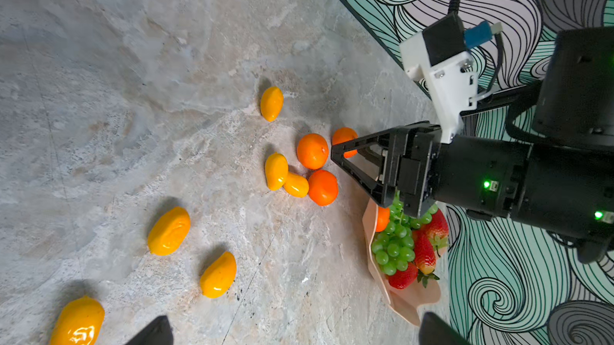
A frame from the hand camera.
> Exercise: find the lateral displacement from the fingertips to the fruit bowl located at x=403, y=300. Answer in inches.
6.6 inches to the right.
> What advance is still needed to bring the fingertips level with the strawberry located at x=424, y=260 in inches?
9.6 inches.
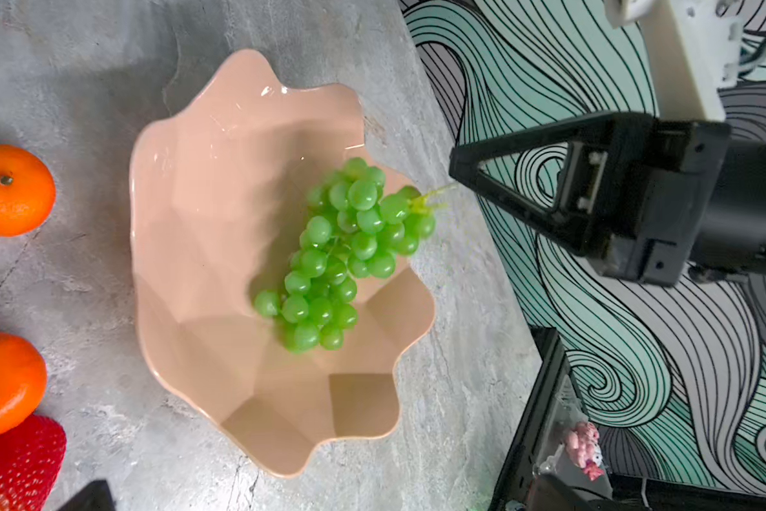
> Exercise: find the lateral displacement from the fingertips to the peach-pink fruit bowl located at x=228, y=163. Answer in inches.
2.6 inches to the left.
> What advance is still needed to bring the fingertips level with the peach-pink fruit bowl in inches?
9.0 inches.
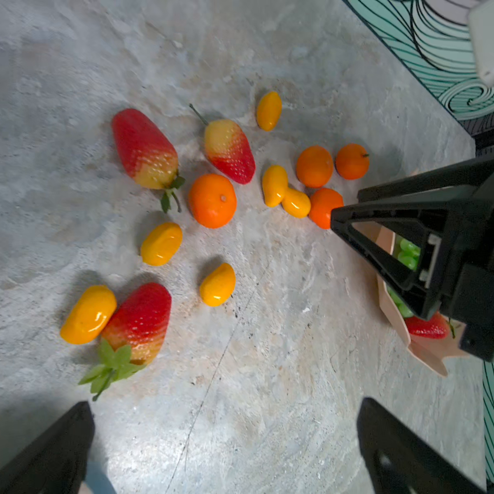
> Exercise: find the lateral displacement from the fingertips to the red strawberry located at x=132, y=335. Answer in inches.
2.4 inches to the left.
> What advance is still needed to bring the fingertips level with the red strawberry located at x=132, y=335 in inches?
3.0 inches.
